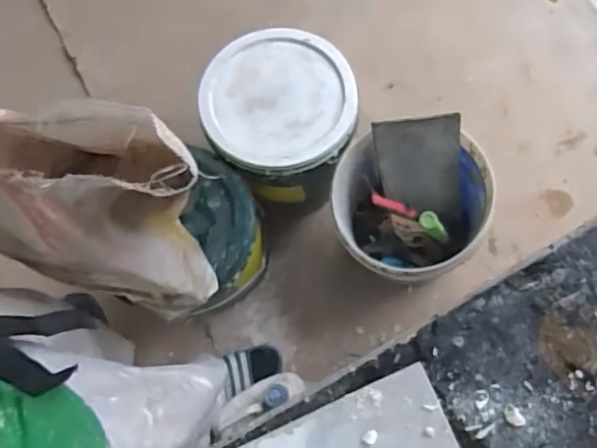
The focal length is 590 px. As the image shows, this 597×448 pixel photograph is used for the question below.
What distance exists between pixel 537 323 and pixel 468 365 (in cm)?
7.6

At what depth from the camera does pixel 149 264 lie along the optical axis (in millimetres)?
864

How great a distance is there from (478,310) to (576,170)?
92.6cm

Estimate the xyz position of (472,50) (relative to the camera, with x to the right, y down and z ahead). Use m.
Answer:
(0.437, -0.435, 1.417)

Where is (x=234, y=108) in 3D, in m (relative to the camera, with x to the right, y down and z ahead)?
(-0.118, -0.220, 1.138)

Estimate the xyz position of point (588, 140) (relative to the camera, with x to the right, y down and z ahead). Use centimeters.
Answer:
(69.4, -20.1, 132.3)

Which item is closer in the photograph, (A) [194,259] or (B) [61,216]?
(B) [61,216]

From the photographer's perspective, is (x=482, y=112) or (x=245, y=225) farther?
(x=482, y=112)

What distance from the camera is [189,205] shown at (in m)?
1.12

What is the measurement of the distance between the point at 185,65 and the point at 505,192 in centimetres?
85.2

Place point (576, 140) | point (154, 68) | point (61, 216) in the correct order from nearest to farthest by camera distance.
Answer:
1. point (61, 216)
2. point (576, 140)
3. point (154, 68)

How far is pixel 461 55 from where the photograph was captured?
141.8cm

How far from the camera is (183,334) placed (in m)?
1.34

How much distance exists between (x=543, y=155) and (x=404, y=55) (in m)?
0.42

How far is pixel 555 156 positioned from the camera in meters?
1.32

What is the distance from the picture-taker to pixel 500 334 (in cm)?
53.1

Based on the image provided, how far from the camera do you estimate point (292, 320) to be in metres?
1.36

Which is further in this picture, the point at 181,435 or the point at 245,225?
the point at 245,225

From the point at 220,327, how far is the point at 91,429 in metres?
0.77

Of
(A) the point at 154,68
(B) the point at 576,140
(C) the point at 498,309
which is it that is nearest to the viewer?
(C) the point at 498,309

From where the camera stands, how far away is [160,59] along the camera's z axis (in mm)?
1541

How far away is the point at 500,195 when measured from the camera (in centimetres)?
132.0

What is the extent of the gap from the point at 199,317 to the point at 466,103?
80.2cm
